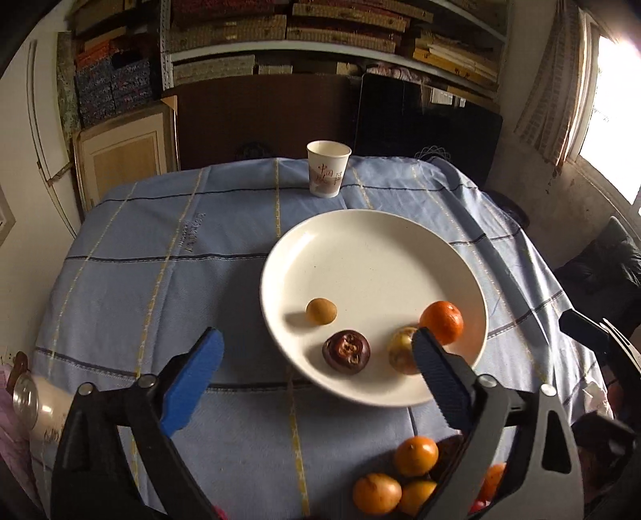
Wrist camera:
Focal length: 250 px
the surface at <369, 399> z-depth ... 0.172 meters.
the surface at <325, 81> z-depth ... 0.922 meters.
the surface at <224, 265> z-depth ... 0.294 meters.
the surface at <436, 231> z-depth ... 0.385 meters.
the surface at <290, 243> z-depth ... 0.284 meters.
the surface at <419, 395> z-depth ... 0.177 meters.
